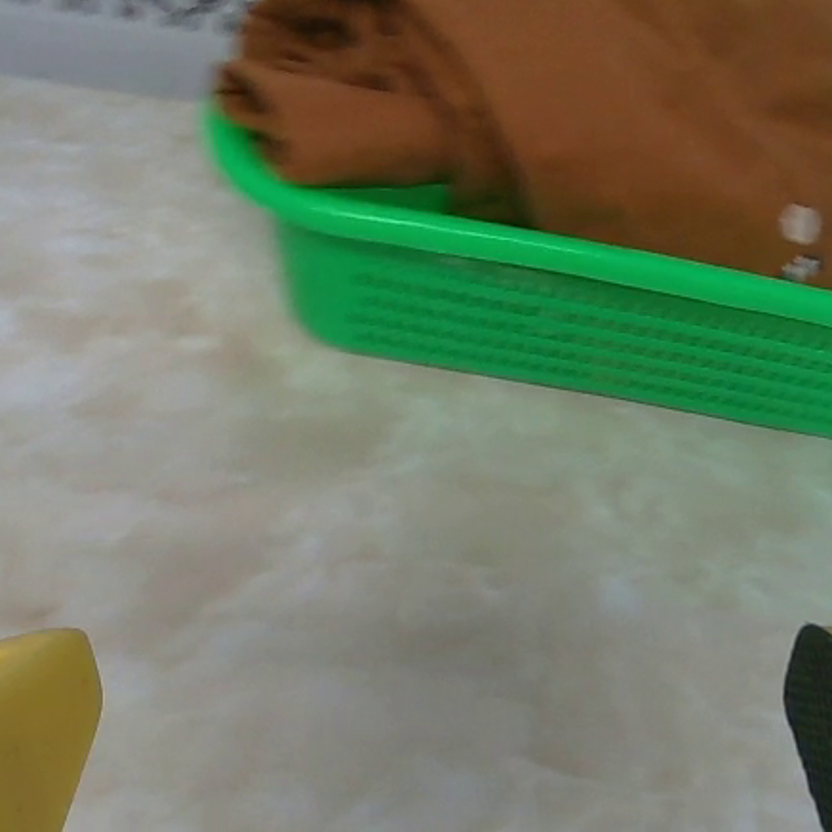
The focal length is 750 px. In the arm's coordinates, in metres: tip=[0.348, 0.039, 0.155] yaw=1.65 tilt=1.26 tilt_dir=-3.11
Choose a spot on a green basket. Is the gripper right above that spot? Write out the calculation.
Green basket: pixel (396, 278)
Going straight down, the gripper lands: below the picture
Gap right in the picture ~ -0.006 m
Gap up in the picture ~ 0.189 m
Picture right, in the arm's axes = (cos(yaw), sin(yaw)) = (cos(1.65), sin(1.65)) = (-0.079, 0.997)
Picture up, in the arm's axes = (-sin(yaw), cos(yaw)) = (-0.997, -0.079)
Move = gap right * picture right + gap up * picture up = -0.006 * (-0.079, 0.997) + 0.189 * (-0.997, -0.079) = (-0.188, -0.021) m
New position = tip + move = (0.348, 0.039) + (-0.188, -0.021) = (0.160, 0.018) m
Distance to move = sqrt((-0.188)**2 + (-0.021)**2) = 0.189 m
Lined up (within 0.02 m)? 0.189 >= 0.02, so no
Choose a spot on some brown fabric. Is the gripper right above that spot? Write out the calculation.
Brown fabric: pixel (638, 109)
Going straight down, the gripper lands: below the picture
Gap right in the picture ~ 0.067 m
Gap up in the picture ~ 0.205 m
Picture right, in the arm's axes = (cos(yaw), sin(yaw)) = (cos(1.65), sin(1.65)) = (-0.079, 0.997)
Picture up, in the arm's axes = (-sin(yaw), cos(yaw)) = (-0.997, -0.079)
Move = gap right * picture right + gap up * picture up = 0.067 * (-0.079, 0.997) + 0.205 * (-0.997, -0.079) = (-0.210, 0.051) m
New position = tip + move = (0.348, 0.039) + (-0.210, 0.051) = (0.138, 0.090) m
Distance to move = sqrt((-0.210)**2 + 0.051**2) = 0.216 m
Lined up (within 0.02 m)? 0.216 >= 0.02, so no
